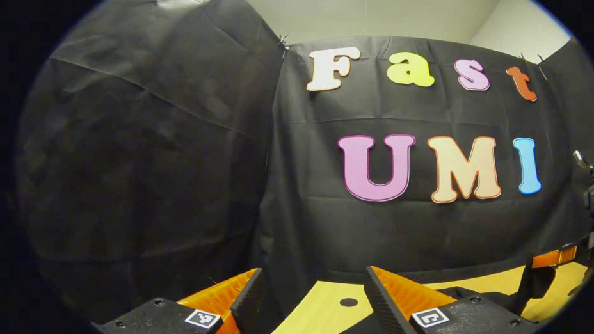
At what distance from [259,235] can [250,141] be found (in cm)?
45.6

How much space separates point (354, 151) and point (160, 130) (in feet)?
2.284

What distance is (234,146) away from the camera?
0.681 metres

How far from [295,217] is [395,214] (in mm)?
437

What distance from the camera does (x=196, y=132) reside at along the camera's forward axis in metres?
0.502

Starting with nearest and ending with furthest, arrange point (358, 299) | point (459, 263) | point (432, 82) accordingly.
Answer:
point (358, 299) < point (459, 263) < point (432, 82)

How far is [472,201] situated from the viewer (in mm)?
575

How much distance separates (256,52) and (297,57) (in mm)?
332

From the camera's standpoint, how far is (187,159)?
18.40 inches

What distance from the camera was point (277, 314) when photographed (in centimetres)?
77.6

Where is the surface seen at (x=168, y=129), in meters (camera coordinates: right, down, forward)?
(-0.307, -0.101, 0.405)

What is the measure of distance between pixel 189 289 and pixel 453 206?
93.4 centimetres

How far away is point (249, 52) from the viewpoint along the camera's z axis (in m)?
0.723

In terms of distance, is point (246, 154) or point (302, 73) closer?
point (246, 154)

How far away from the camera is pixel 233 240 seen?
2.064 ft

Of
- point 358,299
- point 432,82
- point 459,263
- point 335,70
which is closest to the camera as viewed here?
point 358,299

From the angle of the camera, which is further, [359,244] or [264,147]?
[264,147]

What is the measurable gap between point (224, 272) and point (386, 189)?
678mm

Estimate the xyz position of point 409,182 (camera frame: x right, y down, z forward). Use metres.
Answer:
(0.437, 0.065, 0.701)

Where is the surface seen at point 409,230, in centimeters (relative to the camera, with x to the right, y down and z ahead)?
(44.2, 28.3, 67.7)

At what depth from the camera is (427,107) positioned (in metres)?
0.701

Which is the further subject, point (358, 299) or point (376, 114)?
point (376, 114)

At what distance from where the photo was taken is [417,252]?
65.1 cm
